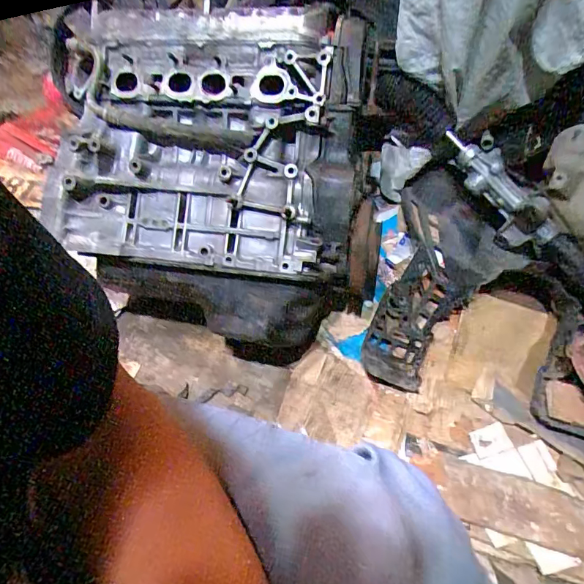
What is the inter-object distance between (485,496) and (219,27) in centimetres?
81.8

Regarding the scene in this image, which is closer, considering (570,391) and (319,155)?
(319,155)

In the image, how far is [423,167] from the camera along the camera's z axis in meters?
0.902

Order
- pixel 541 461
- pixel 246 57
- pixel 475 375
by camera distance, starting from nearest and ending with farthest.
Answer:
pixel 246 57, pixel 541 461, pixel 475 375

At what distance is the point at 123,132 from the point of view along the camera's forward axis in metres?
0.737

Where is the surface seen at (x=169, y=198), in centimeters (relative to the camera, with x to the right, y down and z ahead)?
(-20.0, -15.2, 72.5)

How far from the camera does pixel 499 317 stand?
2.824ft

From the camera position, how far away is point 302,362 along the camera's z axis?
2.755ft

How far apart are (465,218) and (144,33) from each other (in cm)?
68.0

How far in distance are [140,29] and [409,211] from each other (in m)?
0.614

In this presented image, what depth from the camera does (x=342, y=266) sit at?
0.738 m

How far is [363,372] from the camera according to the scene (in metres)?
0.837

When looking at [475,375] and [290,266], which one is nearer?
[290,266]

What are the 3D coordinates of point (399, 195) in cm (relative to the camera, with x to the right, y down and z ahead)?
(23.6, -21.4, 98.2)

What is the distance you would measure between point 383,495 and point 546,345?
70.7cm

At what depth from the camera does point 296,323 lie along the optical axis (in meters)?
0.760

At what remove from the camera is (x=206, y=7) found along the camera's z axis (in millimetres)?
671

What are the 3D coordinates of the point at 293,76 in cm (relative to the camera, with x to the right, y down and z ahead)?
(0.3, -31.8, 65.6)

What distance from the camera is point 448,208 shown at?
0.925 m

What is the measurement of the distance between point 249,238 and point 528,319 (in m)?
0.560

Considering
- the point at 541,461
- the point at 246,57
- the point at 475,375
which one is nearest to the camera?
the point at 246,57

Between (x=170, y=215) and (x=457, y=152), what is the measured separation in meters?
0.542

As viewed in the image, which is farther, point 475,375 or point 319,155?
point 475,375
